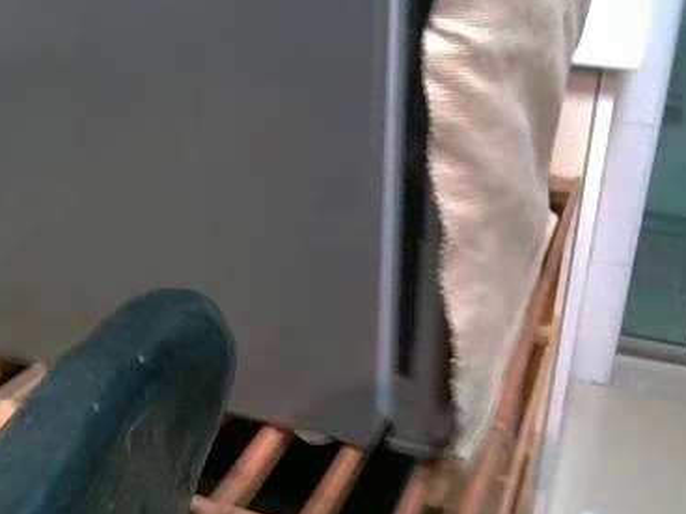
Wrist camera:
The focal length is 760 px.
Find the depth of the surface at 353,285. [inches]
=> 13.9
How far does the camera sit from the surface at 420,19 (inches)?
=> 11.9
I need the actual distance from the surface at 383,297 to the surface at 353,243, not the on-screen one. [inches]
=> 1.1
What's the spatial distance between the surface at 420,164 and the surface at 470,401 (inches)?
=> 4.9
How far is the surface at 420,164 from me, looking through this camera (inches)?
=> 12.8
